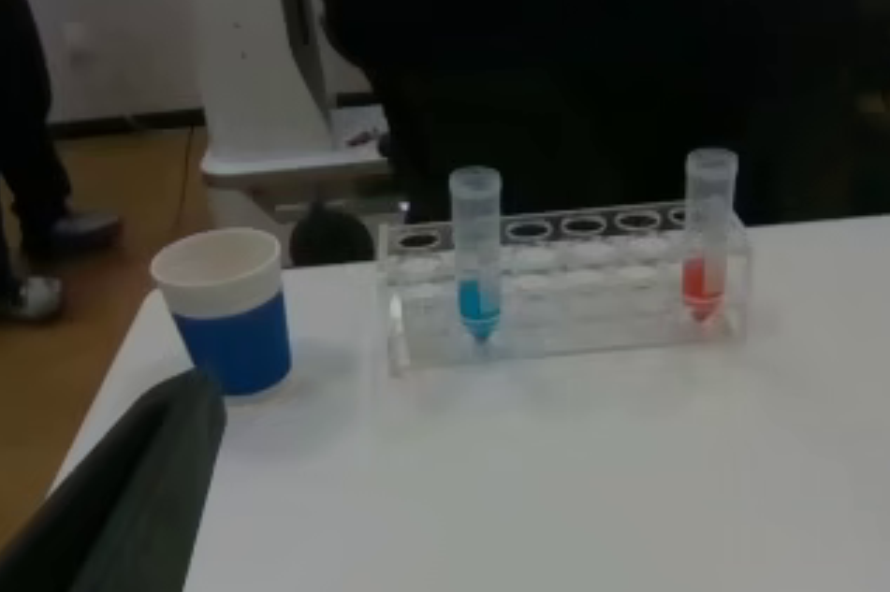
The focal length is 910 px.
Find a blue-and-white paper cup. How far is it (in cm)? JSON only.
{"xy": [214, 270], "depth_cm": 57.2}
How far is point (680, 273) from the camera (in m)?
0.633
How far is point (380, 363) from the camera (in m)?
0.610
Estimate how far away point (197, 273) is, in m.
0.566
